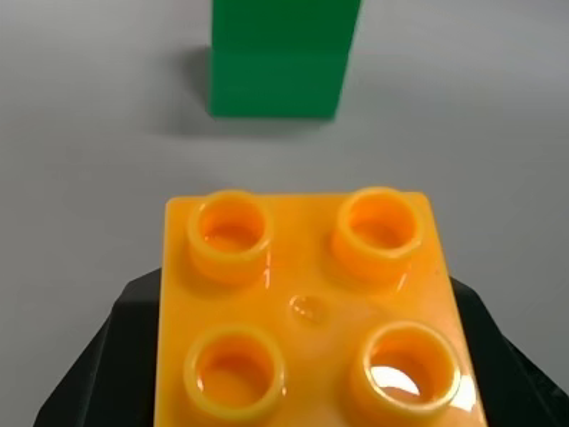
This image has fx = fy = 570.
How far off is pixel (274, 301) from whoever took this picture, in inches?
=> 2.6 in
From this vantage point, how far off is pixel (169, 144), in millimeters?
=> 122 mm
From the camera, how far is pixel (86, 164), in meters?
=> 0.116 m
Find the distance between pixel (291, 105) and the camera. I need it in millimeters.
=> 131 mm
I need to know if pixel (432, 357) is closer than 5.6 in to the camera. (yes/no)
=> Yes
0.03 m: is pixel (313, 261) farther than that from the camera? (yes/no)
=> Yes
